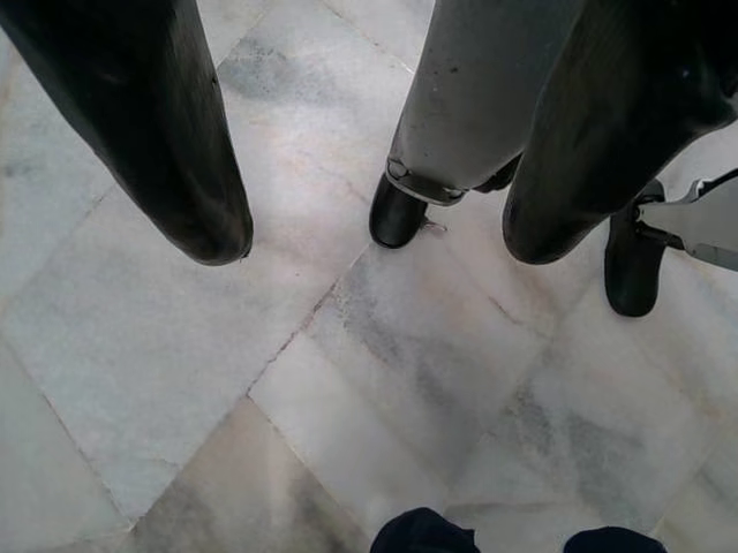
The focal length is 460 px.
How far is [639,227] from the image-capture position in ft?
1.964

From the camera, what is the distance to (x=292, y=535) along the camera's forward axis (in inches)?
23.56

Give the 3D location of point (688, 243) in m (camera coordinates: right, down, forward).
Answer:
(0.357, -0.048, 0.509)

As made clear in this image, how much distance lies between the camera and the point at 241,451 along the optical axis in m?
0.600

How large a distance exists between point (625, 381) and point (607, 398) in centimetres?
3.3

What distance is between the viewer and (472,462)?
23.81 inches

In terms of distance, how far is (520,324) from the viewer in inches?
24.11

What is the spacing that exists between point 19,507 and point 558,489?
707 millimetres

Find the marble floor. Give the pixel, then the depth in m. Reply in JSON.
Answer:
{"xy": [230, 347], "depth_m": 0.605}

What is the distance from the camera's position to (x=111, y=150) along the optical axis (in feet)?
0.207

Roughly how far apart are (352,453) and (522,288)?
31.4cm

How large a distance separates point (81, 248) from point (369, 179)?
1.298 ft

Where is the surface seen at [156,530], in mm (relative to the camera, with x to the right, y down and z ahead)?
(-278, 319, 596)

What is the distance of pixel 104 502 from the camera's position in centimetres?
59.7

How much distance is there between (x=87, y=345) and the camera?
1.986 ft
